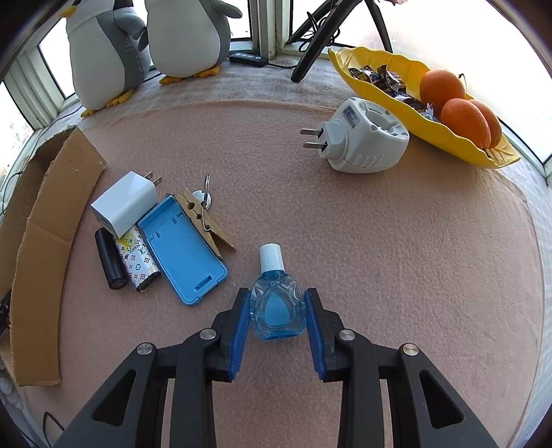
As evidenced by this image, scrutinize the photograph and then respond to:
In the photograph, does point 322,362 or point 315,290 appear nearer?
point 322,362

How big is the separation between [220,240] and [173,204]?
5.0cm

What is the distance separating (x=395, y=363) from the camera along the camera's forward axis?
62 millimetres

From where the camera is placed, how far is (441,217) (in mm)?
146

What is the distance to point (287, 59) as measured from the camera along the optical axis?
0.246 m

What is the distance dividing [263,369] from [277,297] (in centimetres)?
4.8

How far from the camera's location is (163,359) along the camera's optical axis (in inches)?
2.54

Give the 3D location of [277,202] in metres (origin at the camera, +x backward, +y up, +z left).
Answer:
(-0.150, 0.026, 0.000)

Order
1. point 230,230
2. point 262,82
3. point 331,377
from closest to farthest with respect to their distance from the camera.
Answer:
1. point 331,377
2. point 230,230
3. point 262,82

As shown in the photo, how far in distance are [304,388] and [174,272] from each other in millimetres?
111

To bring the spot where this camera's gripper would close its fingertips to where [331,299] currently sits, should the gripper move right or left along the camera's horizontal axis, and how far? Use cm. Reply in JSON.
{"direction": "right", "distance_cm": 3.3}

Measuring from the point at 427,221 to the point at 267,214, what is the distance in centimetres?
13.2

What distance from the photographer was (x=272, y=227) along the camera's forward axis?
5.63 inches

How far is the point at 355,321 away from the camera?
120 mm

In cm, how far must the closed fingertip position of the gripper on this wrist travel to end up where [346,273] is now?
4.6

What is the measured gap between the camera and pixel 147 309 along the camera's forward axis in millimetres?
122

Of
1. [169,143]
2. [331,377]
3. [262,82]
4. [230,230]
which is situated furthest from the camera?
[262,82]

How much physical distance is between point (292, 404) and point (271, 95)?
0.289 m

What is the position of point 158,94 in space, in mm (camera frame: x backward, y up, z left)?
(-225, 215, 177)

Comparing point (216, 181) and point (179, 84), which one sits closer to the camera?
point (216, 181)

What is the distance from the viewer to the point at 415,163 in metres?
0.168

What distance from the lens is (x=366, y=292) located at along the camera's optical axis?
127mm

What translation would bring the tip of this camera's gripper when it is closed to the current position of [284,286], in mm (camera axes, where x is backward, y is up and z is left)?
(16, 11, -3)

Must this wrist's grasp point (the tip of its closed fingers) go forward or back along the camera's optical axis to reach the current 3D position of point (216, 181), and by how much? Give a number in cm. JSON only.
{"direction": "forward", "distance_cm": 2.8}

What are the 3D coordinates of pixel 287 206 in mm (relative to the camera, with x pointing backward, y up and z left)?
(-149, 23, -7)

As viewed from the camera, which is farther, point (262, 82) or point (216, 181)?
point (262, 82)

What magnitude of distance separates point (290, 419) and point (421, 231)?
16.5 cm
